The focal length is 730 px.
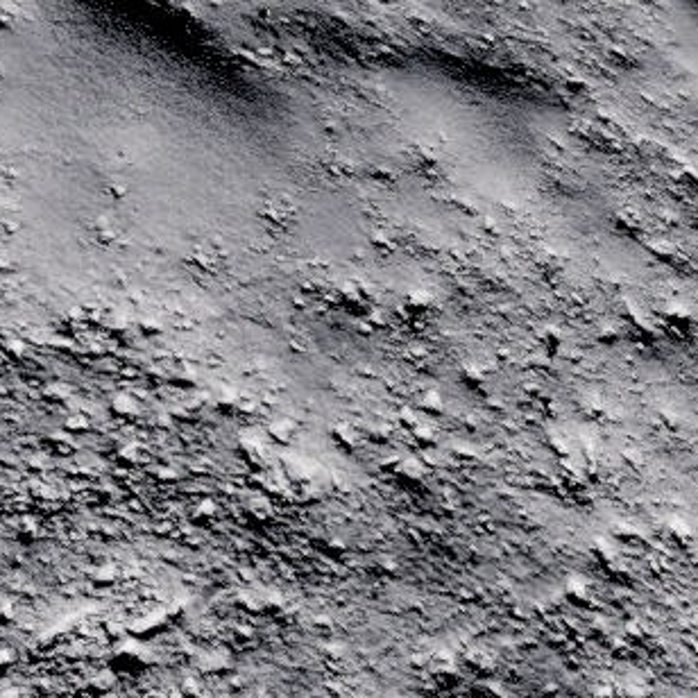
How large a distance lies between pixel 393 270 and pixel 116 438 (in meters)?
1.25

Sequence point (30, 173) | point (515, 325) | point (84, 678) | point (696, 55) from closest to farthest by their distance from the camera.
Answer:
point (84, 678), point (30, 173), point (515, 325), point (696, 55)

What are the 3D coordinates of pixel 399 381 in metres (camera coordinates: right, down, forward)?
(0.17, 0.11, 2.60)

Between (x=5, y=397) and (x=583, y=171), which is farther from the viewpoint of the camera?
(x=583, y=171)

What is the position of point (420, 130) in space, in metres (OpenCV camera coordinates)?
(0.31, -0.99, 3.26)

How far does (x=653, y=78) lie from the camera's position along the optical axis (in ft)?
14.2

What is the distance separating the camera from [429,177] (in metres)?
3.14

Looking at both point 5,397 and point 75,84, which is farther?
point 75,84

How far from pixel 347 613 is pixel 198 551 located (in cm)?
47

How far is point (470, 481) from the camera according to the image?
2.52 metres

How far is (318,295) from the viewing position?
2.62 m

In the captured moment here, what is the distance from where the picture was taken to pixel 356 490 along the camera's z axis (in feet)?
7.68

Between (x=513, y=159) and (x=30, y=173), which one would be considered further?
(x=513, y=159)

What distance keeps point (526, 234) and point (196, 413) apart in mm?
1726

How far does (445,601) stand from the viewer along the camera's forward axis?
7.50 ft

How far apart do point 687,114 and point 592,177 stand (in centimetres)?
113

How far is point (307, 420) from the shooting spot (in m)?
2.38

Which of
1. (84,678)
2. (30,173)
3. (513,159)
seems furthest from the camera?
(513,159)

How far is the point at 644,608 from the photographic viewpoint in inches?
101

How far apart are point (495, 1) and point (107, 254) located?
285 centimetres

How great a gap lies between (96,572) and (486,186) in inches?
89.3

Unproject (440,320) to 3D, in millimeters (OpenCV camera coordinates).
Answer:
(336, -116, 2800)

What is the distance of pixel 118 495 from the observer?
80.0 inches
